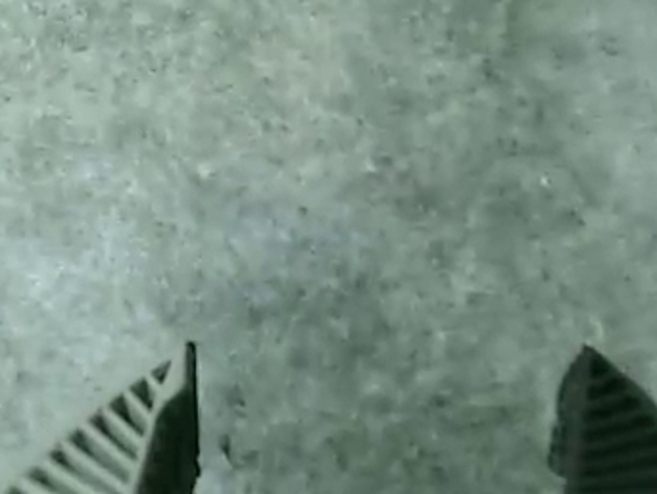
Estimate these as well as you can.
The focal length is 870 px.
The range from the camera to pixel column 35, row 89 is 15.4cm.
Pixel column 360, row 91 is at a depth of 15.7cm.
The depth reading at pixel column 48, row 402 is 14.5cm.
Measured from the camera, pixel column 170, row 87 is 15.5cm away.
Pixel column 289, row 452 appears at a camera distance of 14.6cm.
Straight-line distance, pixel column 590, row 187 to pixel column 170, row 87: 7.7cm.
